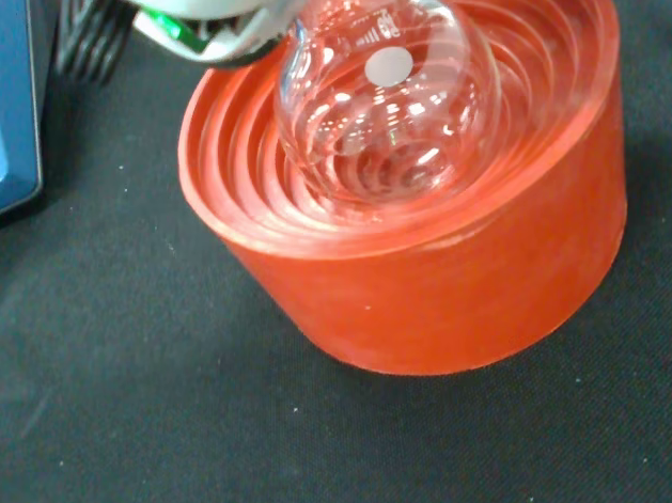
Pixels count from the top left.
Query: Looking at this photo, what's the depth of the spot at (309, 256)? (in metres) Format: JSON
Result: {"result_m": 0.116}
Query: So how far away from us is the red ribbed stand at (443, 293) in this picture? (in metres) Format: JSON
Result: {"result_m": 0.121}
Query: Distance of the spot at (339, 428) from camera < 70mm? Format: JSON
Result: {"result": false}
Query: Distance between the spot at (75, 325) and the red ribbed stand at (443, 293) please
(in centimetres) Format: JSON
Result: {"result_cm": 12.7}
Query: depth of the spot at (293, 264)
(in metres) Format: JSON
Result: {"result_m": 0.119}
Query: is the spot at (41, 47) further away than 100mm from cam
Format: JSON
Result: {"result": true}
